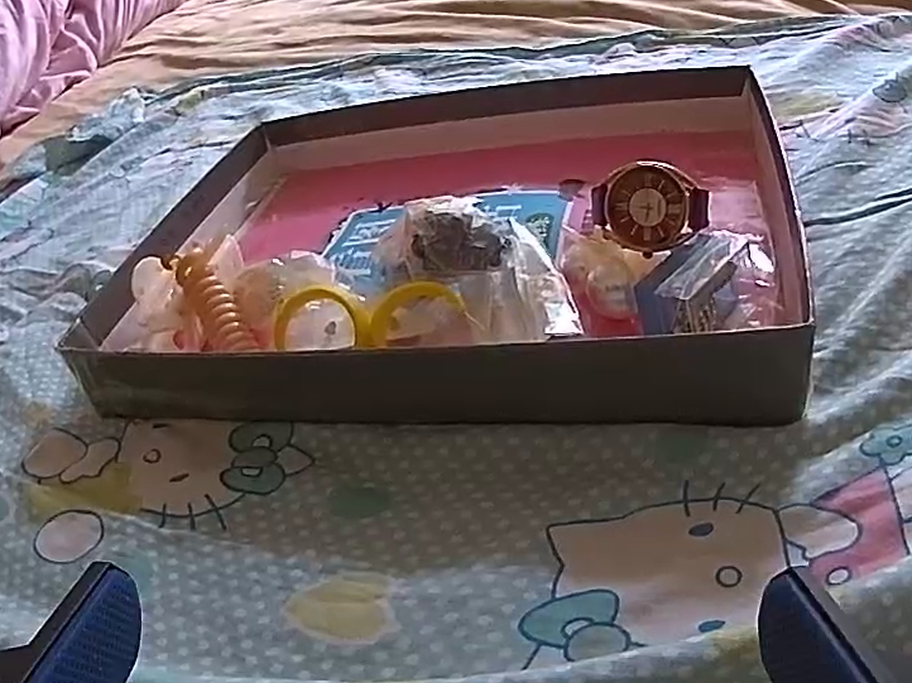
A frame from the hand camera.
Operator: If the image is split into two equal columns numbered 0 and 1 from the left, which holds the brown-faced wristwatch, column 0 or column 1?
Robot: column 1
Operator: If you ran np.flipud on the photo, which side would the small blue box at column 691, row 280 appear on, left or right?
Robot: right
